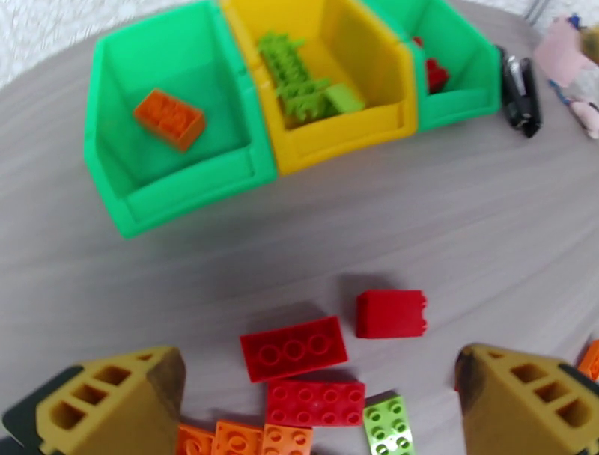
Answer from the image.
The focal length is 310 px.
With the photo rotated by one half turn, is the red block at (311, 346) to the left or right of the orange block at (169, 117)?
left

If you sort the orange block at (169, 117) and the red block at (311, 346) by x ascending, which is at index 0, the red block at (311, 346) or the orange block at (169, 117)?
the orange block

